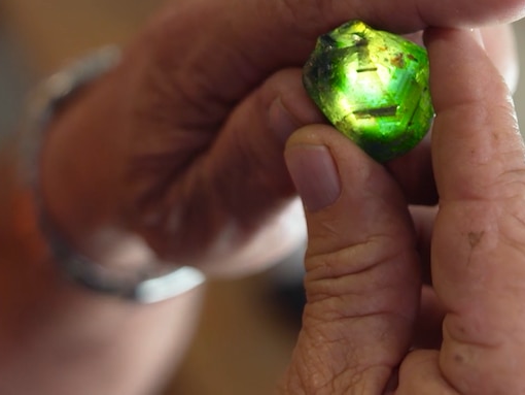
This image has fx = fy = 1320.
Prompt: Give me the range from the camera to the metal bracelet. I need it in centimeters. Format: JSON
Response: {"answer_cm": 29.1}

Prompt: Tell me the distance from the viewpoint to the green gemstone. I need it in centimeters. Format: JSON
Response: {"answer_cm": 20.9}

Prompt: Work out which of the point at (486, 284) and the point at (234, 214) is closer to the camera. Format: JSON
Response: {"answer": "point at (486, 284)"}

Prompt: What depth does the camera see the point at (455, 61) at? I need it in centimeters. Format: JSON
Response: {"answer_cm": 20.2}

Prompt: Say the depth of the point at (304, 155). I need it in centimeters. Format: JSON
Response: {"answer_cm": 20.9}

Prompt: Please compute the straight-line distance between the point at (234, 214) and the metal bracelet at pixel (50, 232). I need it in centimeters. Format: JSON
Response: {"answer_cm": 5.8}

